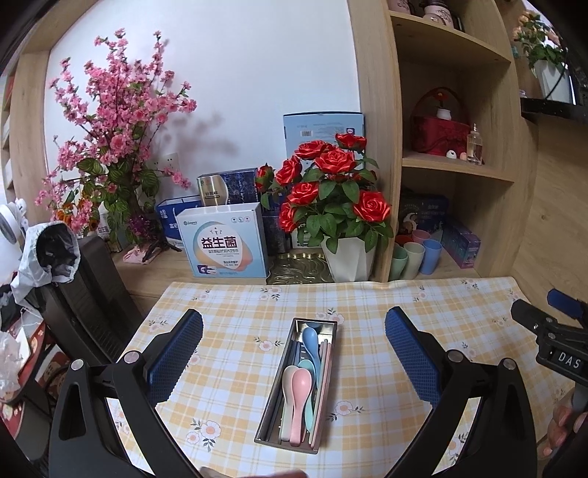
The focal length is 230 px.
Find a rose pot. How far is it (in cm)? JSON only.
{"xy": [349, 257], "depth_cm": 57.0}
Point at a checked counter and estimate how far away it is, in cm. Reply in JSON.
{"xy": [235, 331], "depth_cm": 50.1}
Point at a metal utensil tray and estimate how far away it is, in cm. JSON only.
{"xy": [296, 382], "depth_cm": 34.5}
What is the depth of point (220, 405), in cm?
32.6
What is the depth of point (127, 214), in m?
0.808
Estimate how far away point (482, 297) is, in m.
0.485
